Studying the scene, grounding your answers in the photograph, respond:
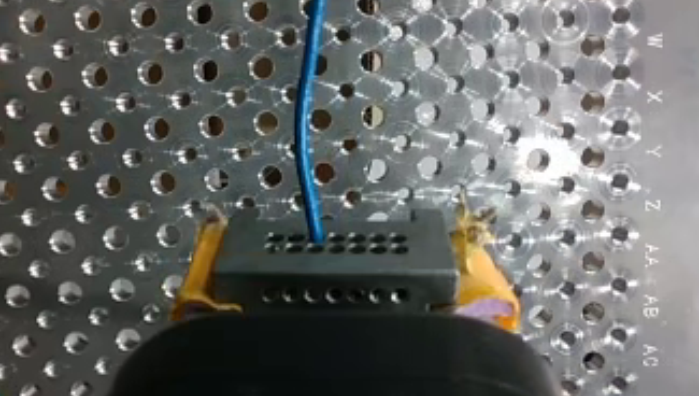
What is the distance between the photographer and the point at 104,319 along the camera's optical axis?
0.249m

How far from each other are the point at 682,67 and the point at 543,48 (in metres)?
0.053

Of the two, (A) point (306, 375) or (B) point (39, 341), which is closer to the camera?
(A) point (306, 375)

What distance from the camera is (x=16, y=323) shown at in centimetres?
24.8

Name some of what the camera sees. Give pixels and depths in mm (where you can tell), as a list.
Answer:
- blue cable (310, 82)
- black connector (330, 259): 113 mm

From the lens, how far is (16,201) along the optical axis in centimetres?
24.2

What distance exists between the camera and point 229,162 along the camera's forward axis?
24.3 centimetres

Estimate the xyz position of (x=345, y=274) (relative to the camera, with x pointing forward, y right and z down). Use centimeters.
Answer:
(11.0, -0.1, 1.3)

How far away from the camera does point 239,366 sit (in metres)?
0.078

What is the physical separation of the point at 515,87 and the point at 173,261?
14.6cm

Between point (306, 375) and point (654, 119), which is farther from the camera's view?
point (654, 119)

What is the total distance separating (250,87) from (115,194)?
0.218 ft

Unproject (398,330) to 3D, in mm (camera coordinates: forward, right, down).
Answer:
(84, 6, 17)

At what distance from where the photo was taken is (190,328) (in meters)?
0.084

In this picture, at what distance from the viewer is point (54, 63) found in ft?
0.771

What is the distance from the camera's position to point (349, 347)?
0.267 feet

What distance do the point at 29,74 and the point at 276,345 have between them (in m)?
0.199
